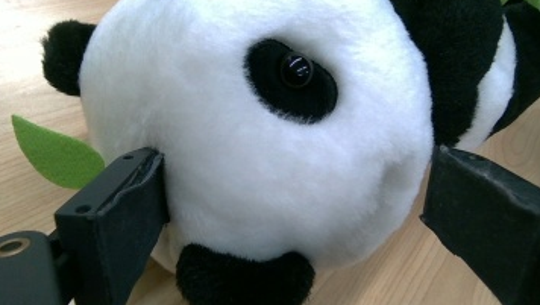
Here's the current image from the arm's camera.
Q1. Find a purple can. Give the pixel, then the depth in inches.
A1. Not found

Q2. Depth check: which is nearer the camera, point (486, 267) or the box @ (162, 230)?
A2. No box in this image

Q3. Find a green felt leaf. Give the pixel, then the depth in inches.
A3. (55, 155), 4.8 inches

